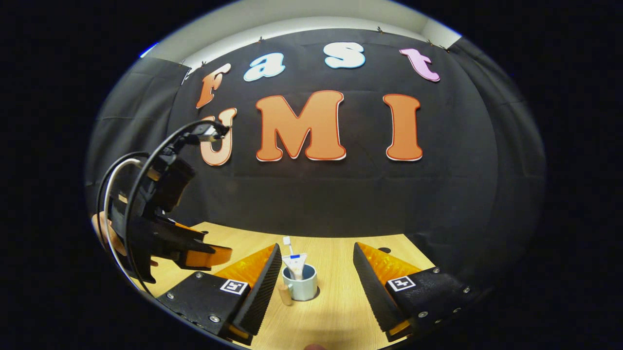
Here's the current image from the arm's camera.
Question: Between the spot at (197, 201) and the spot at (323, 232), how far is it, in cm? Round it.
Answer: ~81 centimeters

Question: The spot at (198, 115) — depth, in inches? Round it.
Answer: ~28 inches

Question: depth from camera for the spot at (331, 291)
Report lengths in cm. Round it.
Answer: ~32 centimeters

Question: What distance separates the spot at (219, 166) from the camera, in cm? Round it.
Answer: ~70 centimeters

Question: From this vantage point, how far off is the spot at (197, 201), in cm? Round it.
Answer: ~79 centimeters

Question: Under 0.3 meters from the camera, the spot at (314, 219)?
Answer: no

